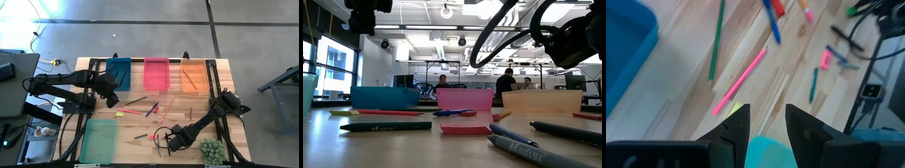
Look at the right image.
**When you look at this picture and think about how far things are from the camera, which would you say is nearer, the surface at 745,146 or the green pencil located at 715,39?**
The nearer one is the surface at 745,146.

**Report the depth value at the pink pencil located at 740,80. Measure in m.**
Its depth is about 0.298 meters.

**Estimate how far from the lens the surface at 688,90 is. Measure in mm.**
Somewhere near 265 millimeters.

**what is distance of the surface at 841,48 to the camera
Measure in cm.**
Roughly 41.4 centimeters.

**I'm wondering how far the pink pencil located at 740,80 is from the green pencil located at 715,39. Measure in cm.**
I get 8.9 centimeters.

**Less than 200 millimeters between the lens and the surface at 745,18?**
no

